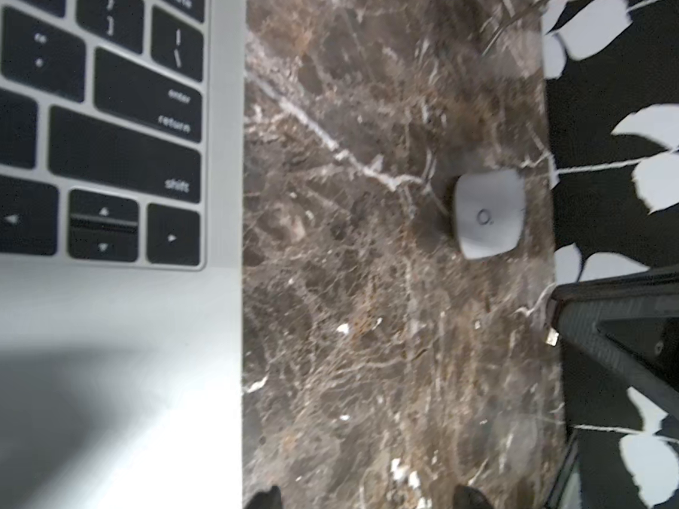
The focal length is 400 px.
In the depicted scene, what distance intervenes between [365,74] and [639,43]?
0.57 meters

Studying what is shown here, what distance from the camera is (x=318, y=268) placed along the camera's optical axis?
18.9 centimetres

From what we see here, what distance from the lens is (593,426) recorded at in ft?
2.00

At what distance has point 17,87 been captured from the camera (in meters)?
0.10

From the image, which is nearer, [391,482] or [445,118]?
[391,482]

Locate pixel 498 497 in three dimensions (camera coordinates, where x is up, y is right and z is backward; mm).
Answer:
(-209, 146, -347)

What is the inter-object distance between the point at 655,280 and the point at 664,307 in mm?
16

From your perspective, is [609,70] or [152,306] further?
[609,70]

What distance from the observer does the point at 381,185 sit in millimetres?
235

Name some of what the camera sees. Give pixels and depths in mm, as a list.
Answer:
- white mouse (489, 216): 292 mm

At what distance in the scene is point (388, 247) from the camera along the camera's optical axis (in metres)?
0.23

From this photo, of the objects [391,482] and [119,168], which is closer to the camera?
[119,168]

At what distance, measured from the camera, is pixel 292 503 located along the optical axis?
167mm

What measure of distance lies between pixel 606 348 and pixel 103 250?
0.581 feet

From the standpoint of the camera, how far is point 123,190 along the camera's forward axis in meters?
0.12

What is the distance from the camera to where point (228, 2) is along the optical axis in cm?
14.9

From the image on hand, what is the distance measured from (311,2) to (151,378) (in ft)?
0.56

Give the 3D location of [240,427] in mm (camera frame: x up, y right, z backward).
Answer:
(-57, -34, -140)
